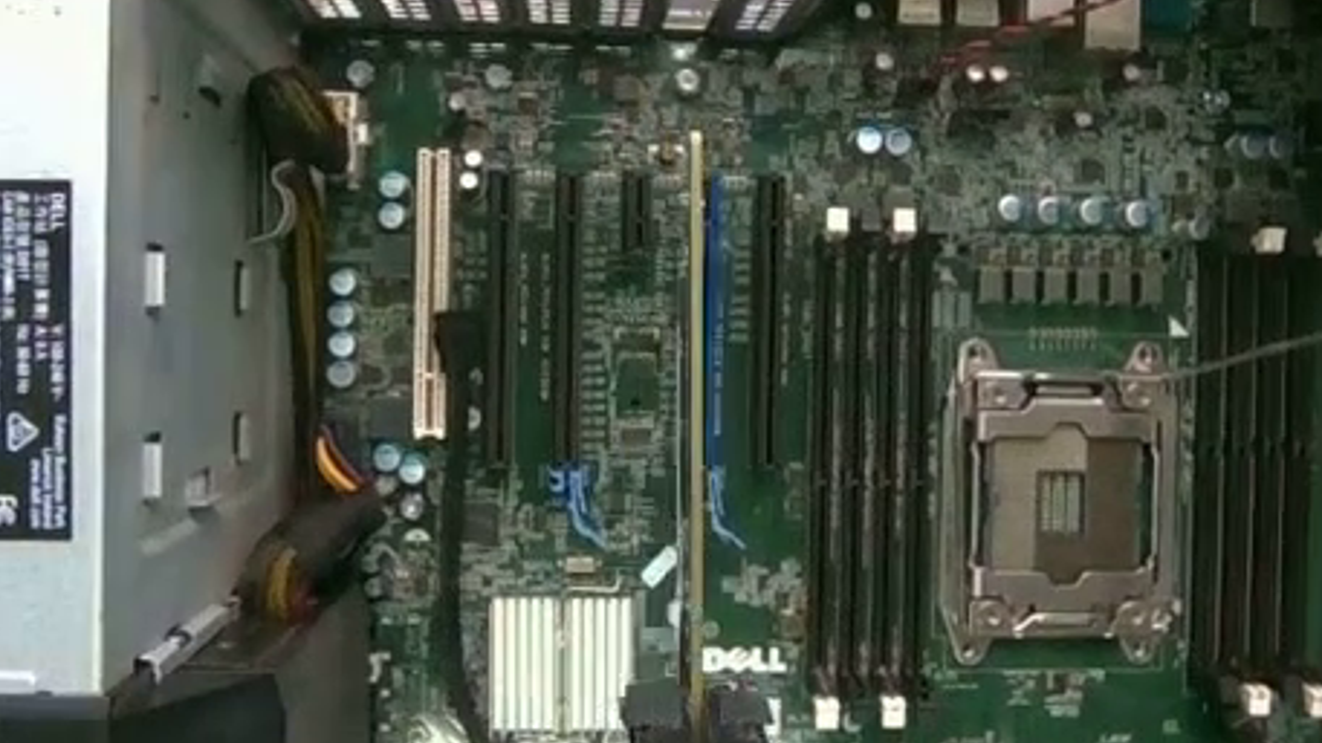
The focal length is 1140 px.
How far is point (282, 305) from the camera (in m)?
0.331
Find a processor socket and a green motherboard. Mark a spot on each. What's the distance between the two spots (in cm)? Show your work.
Processor socket: at (1063, 521), depth ≈ 36.0 cm
Green motherboard: at (747, 247), depth ≈ 35.5 cm
Gap across the image ≈ 13.3 cm
Depth gap = 36.0 − 35.5 = 0.5 cm
Distance = √(gap across the image² + depth gap²) = √(13.3² + 0.5²) = 13.3 cm
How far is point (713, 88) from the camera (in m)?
0.355
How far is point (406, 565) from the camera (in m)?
0.350
